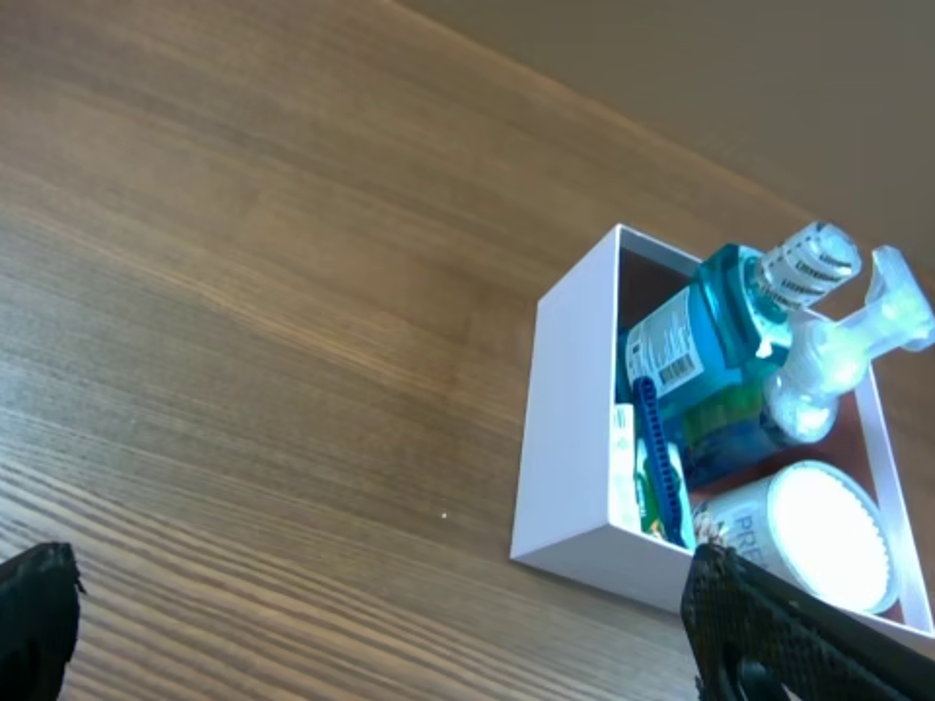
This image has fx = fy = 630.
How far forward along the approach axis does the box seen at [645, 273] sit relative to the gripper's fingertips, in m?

The box seen at [645, 273]: 0.321 m.

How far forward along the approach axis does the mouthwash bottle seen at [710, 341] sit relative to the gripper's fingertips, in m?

The mouthwash bottle seen at [710, 341]: 0.240 m.

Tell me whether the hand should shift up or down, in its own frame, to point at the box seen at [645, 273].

Go down.

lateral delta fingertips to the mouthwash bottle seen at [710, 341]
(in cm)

That's 17.7 cm to the right.

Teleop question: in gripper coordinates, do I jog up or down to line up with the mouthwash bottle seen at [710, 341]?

Move the gripper down.

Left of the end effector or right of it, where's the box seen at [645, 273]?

Hmm, right.

